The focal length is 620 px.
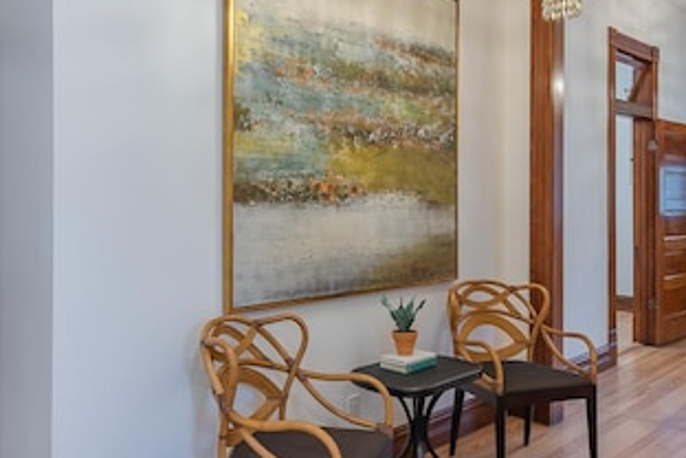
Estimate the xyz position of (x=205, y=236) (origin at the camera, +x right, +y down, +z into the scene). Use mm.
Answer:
(-551, 26, 2421)

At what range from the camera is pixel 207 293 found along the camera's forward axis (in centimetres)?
244

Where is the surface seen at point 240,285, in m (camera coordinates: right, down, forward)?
(-0.43, 0.22, 2.52)

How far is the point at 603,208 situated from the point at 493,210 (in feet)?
5.12

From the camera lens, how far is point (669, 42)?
6303 mm

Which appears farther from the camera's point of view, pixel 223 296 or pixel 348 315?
pixel 348 315

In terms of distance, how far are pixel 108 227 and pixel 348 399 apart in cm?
150

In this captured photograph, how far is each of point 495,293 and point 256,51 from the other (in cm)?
206

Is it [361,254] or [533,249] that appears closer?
[361,254]

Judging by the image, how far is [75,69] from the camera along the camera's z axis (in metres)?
1.99

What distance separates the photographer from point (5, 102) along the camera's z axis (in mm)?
2265

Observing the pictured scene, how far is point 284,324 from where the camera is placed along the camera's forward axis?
272 cm

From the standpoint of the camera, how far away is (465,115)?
3.73m

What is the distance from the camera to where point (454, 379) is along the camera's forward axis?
107 inches

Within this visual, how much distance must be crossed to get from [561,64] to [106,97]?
2933mm

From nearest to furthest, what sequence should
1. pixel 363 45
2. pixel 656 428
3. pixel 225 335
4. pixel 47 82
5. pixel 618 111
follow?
1. pixel 47 82
2. pixel 225 335
3. pixel 363 45
4. pixel 656 428
5. pixel 618 111

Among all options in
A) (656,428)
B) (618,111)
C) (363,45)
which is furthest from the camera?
(618,111)

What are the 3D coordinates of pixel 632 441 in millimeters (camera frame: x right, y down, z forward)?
(1580, 1166, 3721)

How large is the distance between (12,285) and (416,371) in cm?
170

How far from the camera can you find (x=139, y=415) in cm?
225

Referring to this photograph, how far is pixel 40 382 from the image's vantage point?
6.81 feet

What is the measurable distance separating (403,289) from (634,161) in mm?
3873
